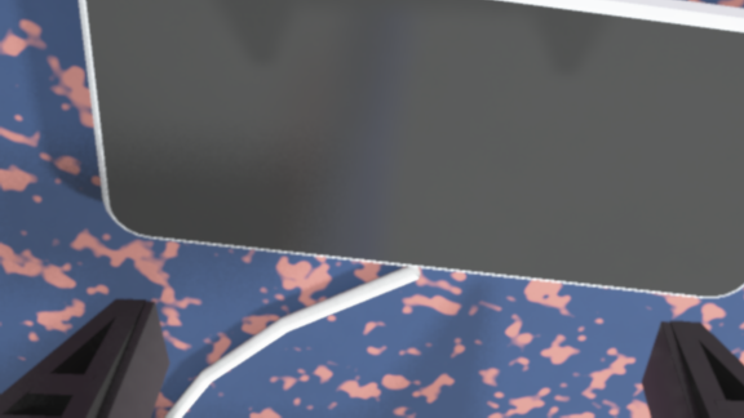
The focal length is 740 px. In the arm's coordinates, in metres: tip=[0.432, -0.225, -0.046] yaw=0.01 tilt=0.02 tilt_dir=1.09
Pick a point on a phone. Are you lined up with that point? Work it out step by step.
Phone: at (443, 115)
Going straight down, the gripper lands at: (411, 154)
Error right in the picture ≈ 0.006 m
Error up in the picture ≈ 0.010 m
Picture right, in the arm's axes = (cos(yaw), sin(yaw)) = (cos(0.01), sin(0.01)) = (1.000, 0.010)
Picture up, in the arm's axes = (-sin(yaw), cos(yaw)) = (-0.010, 1.000)
Move = error right × picture right + error up × picture up = 0.006 × (1.000, 0.010) + 0.010 × (-0.010, 1.000) = (0.006, 0.010) m
Goal = tip + move = (0.432, -0.225) + (0.006, 0.010) = (0.438, -0.215) m
Distance to move = √(0.006² + 0.010²) = 0.012 m
Lined up (within 0.02 m)? 0.012 < 0.02, so yes
